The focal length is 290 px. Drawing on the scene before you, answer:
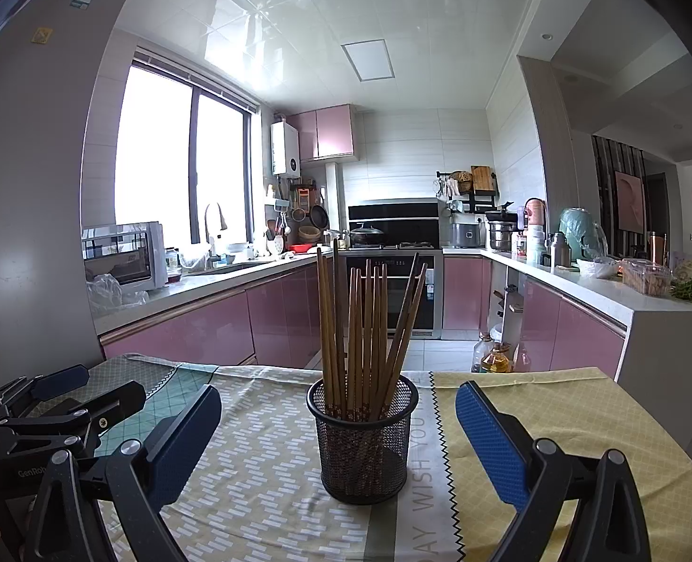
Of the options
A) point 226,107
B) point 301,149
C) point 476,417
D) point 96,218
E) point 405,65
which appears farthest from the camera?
point 301,149

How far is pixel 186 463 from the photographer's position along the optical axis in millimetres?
71

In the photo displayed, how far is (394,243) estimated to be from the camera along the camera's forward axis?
2665 millimetres

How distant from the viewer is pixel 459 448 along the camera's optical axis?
0.252 m

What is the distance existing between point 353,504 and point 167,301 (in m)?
0.812

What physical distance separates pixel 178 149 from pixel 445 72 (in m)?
2.087

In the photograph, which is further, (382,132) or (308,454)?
(382,132)

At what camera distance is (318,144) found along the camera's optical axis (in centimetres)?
268.4

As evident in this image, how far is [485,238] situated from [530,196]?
0.738 metres

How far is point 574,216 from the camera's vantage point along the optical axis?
1.213m

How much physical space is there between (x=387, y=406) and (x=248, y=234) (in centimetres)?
247.2

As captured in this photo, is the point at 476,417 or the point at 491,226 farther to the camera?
the point at 491,226

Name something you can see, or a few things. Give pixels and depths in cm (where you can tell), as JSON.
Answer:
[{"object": "patterned tablecloth", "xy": [263, 452], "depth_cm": 26.7}, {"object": "black mesh holder", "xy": [362, 447]}]

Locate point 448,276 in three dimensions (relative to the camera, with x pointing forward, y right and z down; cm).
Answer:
(231.1, 85.0, -4.3)

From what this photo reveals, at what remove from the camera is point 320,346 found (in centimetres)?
215.6

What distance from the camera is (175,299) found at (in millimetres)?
809

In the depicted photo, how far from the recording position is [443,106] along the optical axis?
8.176 feet

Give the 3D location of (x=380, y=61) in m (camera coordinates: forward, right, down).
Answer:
(1.730, 0.268, -1.680)
